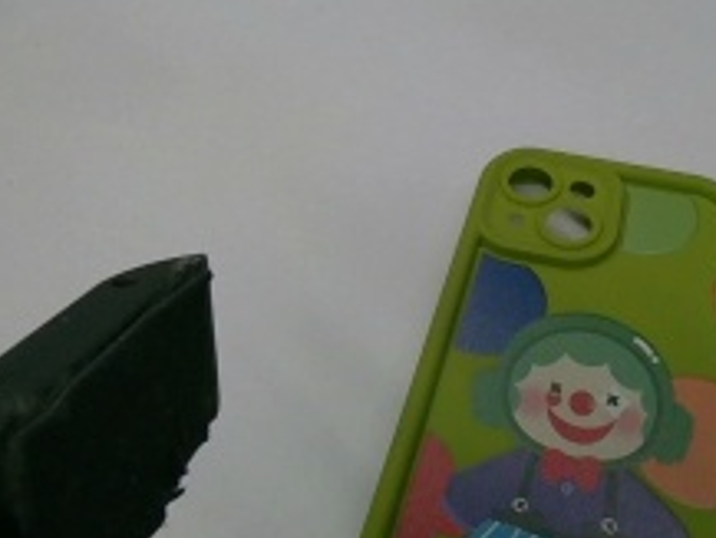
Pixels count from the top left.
- Estimate the distance between the camera and the spot at [483, 239].
a) 46.3 cm
b) 29.3 cm
c) 18.6 cm
d) 11.7 cm
- c
- Give the 3D distance separating the spot at [684, 354] and the spot at [483, 239].
a) 2.6 cm
b) 5.8 cm
c) 1.2 cm
- b
- Quick one: the spot at [183, 377] or the spot at [265, 410], which is farther out from the camera?
a) the spot at [183, 377]
b) the spot at [265, 410]
- b
- Depth to the spot at [684, 354], please.
a) 53.1 cm
b) 15.9 cm
c) 8.7 cm
d) 29.0 cm
- b
- What's the distance to the spot at [70, 259] from the camera position?
a) 9.9 cm
b) 21.6 cm
- b
- Compare the depth of the spot at [430, 526] and the spot at [433, 143]; which is closer to the camera?
a) the spot at [433, 143]
b) the spot at [430, 526]
- b
